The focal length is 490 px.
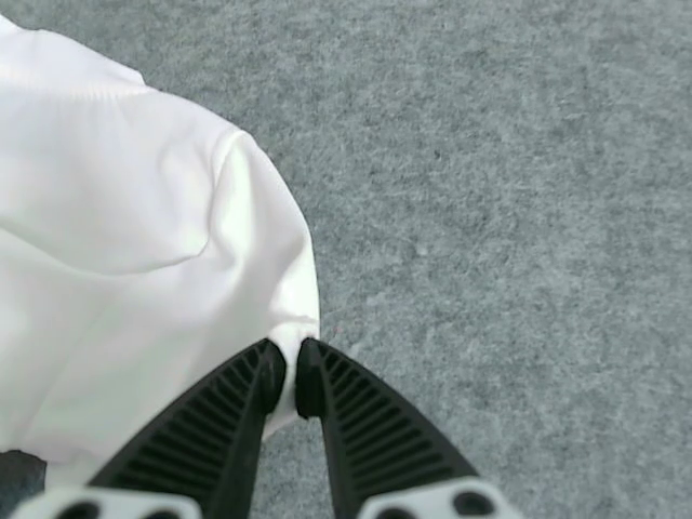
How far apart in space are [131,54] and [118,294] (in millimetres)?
120

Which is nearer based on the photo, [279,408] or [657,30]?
[279,408]

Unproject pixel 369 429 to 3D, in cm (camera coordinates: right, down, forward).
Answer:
(0.6, 3.3, 9.4)

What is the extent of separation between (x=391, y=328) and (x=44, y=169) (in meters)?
0.134

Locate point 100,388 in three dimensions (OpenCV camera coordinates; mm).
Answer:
(-72, 40, 149)

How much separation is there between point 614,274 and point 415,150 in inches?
3.42

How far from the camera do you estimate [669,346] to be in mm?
171

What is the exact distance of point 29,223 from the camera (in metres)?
0.169

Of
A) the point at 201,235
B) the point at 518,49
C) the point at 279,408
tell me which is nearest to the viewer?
the point at 279,408

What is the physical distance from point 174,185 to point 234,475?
0.109 metres

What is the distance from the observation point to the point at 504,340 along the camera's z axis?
0.172 metres

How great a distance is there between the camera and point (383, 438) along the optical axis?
0.301 ft

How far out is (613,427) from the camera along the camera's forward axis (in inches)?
6.39

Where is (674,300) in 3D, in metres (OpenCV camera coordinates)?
(0.120, 0.016, 0.176)

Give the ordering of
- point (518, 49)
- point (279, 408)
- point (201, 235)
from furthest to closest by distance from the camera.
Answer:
point (518, 49) → point (201, 235) → point (279, 408)

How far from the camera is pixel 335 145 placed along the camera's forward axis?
20.0cm

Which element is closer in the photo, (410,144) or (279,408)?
(279,408)

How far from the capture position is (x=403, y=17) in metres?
0.221

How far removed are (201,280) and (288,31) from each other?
0.414 ft

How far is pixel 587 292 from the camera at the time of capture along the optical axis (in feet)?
0.584

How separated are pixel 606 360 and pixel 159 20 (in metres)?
0.231

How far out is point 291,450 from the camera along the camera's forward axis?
15.9 centimetres

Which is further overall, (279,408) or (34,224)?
(34,224)
